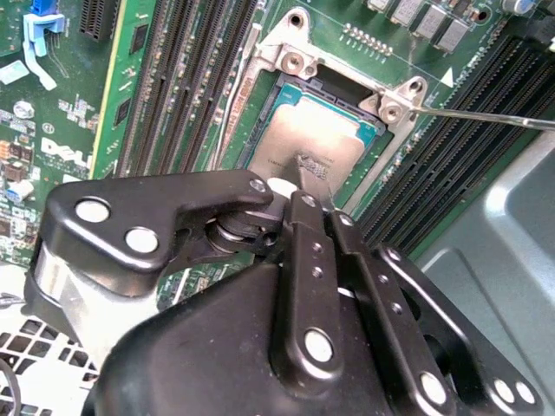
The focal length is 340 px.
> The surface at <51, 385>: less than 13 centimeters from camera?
no
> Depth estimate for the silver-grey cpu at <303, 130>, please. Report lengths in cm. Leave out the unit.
14.5
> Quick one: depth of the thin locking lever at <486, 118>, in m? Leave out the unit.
0.105
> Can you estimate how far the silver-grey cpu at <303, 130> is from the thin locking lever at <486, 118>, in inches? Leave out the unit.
2.6
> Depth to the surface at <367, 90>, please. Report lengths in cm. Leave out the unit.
14.1
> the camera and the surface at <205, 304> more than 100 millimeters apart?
no
